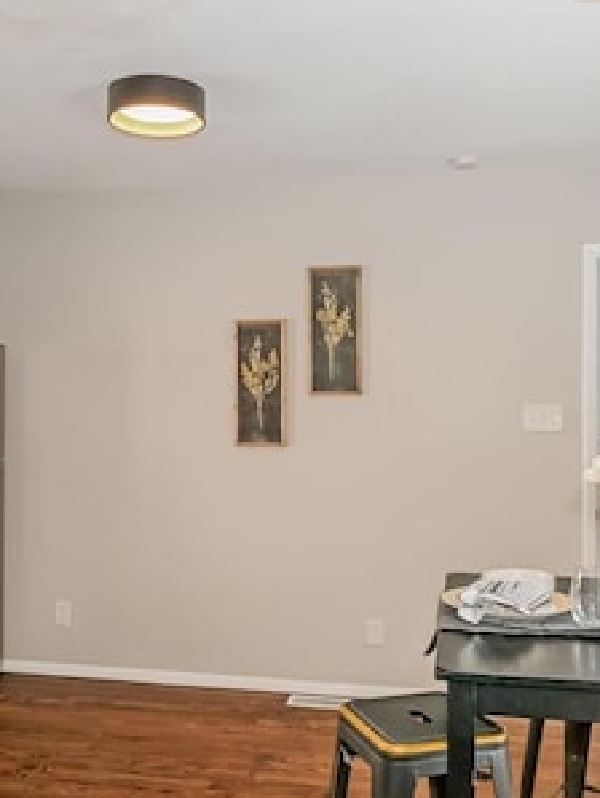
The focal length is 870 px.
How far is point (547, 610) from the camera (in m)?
2.070
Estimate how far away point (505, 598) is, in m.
2.127
